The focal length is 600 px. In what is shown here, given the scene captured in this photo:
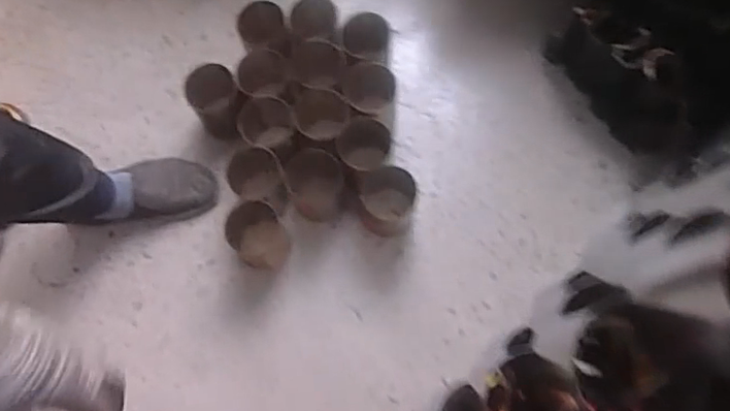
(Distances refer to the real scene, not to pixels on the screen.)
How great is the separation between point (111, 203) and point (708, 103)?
0.994 metres

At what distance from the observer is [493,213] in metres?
1.096

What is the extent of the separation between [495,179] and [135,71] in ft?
2.396

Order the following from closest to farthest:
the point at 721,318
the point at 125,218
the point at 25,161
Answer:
the point at 721,318, the point at 25,161, the point at 125,218

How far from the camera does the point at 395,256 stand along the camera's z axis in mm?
1053

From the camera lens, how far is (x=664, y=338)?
55.3 centimetres

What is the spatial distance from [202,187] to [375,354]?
42.2 centimetres

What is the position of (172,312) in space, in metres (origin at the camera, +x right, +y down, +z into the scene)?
(-0.339, 0.188, 1.049)

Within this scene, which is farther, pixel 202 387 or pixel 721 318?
pixel 202 387

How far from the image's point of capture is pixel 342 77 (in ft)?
3.446

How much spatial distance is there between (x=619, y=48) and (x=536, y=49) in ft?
0.495

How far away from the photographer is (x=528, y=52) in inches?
44.25

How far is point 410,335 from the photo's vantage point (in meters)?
1.027

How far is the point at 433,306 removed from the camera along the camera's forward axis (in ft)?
3.397

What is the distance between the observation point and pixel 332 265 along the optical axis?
1.057m

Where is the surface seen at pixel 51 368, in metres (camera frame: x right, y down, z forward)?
(-0.225, 0.116, 0.424)

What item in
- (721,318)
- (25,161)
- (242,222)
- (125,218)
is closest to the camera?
(721,318)

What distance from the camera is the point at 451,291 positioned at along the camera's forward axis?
1042 millimetres

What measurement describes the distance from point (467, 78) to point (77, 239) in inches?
30.78

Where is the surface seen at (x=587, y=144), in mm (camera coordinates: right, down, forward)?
(407, -113, 1105)

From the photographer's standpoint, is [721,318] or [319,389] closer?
[721,318]

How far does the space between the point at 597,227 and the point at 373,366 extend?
0.463 m

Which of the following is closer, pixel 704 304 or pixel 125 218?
pixel 704 304
